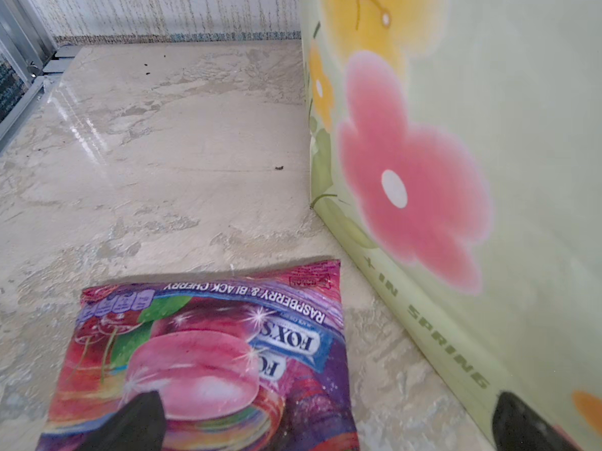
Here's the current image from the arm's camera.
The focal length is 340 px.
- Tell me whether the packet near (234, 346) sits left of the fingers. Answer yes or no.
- Yes.
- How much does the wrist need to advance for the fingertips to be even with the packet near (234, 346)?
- 1.7 inches.
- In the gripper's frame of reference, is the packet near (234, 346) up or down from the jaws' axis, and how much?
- 0.8 inches down.
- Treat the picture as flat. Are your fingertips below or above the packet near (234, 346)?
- Below.
